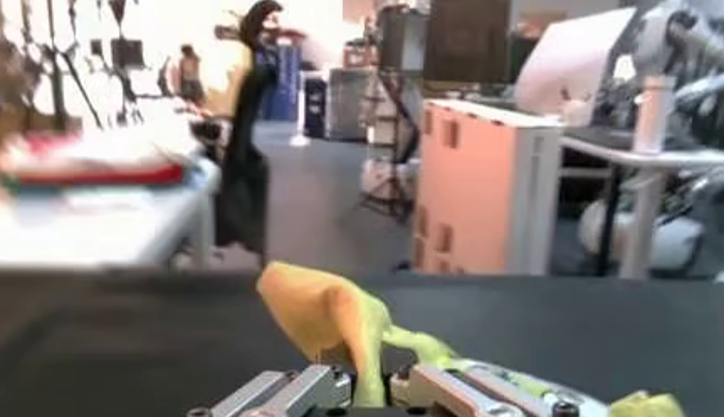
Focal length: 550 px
point (26,355) vs point (427,138), which is further away Answer: point (427,138)
Any idea how far point (570,61) is from point (427,138)? A rough figure will do. Answer: 1.2m
Please tell me whether point (461,31) or point (232,7) is farther from the camera. Answer: point (232,7)
I'm trying to figure out if point (600,374) or point (393,264) is closer to the camera. Which? Answer: point (600,374)
